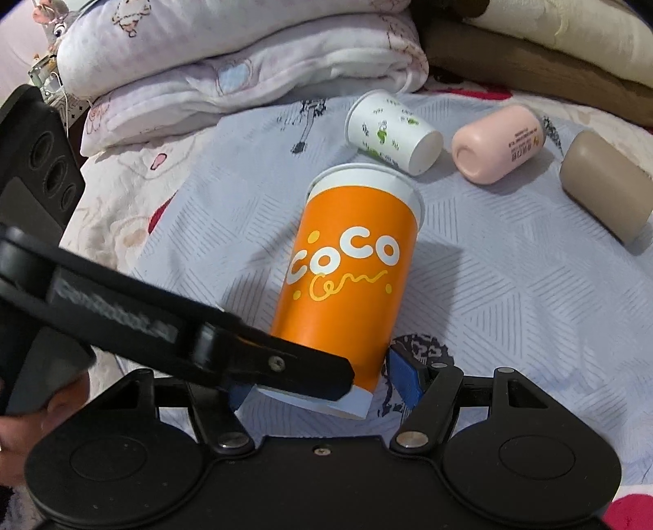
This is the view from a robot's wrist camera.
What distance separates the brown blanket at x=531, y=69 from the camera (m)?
0.312 meters

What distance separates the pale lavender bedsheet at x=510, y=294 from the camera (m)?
0.198 meters

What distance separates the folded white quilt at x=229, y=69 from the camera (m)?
0.354 meters

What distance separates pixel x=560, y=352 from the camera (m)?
0.167 meters

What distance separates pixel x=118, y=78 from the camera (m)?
0.330 meters

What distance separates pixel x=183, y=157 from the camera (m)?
0.412 meters

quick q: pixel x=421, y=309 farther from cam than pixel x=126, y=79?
no

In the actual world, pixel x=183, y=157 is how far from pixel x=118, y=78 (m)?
0.201 meters

